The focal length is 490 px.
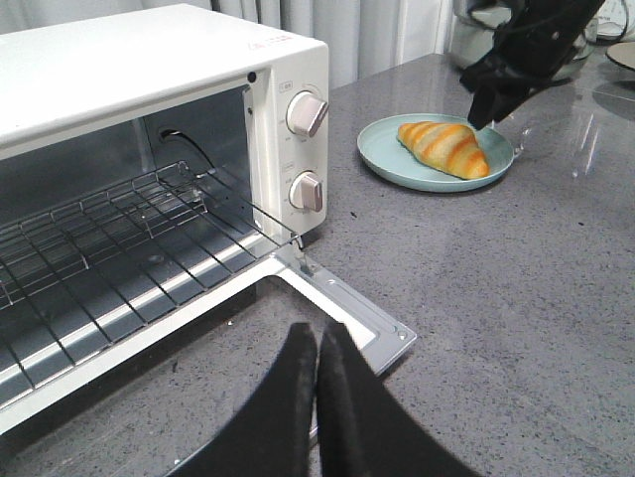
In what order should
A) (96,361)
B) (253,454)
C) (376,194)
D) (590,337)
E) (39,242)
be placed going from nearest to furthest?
(253,454) → (96,361) → (590,337) → (39,242) → (376,194)

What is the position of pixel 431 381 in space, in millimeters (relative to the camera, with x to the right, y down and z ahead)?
(83, 122, 362)

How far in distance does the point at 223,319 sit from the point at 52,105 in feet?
0.689

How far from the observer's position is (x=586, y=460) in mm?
312

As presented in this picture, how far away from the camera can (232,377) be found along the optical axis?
0.363m

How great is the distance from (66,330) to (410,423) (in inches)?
14.03

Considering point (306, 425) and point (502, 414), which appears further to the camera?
point (502, 414)

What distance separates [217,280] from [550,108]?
2.050 ft

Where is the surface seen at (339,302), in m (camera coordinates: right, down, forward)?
(0.017, 0.068, 0.385)

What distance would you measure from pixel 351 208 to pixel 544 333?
23.8cm

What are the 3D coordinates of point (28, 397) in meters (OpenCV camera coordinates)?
(-0.183, 0.114, 0.309)

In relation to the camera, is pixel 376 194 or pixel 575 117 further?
pixel 575 117

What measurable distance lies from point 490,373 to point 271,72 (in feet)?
0.913

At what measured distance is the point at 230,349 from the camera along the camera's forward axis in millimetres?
384

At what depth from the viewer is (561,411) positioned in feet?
1.120

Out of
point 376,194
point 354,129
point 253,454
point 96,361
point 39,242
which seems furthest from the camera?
point 354,129

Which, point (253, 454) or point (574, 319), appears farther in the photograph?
point (574, 319)

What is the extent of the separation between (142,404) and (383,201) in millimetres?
335

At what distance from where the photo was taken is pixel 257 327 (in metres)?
0.402

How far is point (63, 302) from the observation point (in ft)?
1.309

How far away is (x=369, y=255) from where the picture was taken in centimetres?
48.5

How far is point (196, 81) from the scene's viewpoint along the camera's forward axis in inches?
12.60

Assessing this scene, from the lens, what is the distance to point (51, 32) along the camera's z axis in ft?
1.356
